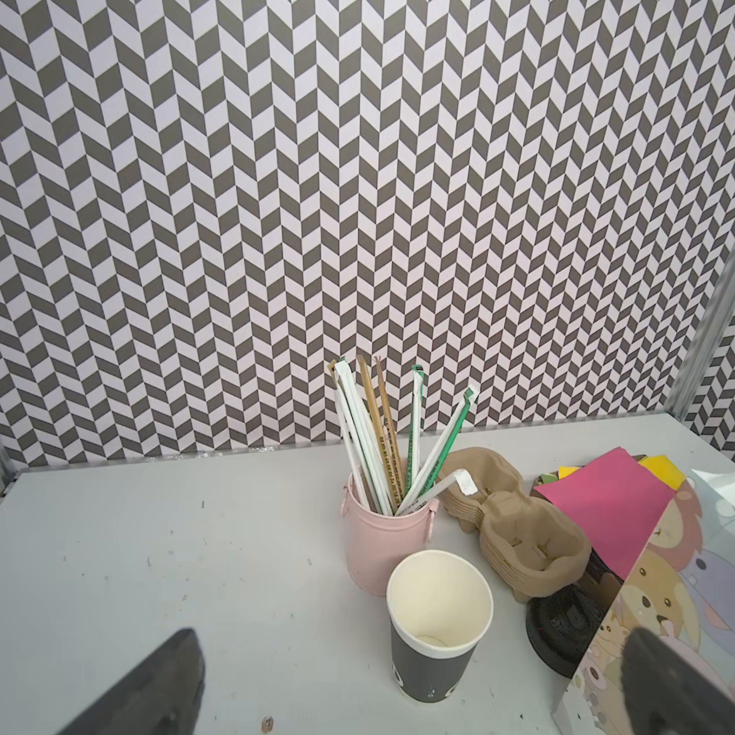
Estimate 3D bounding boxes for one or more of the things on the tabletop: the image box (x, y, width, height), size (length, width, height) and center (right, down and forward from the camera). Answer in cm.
1. paper cup: [387, 550, 106, 152]; [8.5, 8.4, 10.8]; [5.4, 22.8, 35.7] cm

